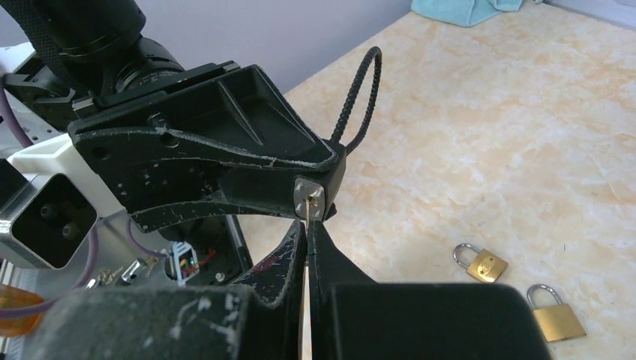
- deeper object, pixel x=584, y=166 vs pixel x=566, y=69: pixel x=566, y=69
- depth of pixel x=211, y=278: 52.4 cm
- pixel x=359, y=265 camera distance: 45.5 cm
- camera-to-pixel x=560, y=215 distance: 39.4 cm
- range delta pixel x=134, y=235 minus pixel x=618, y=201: 27.9 cm
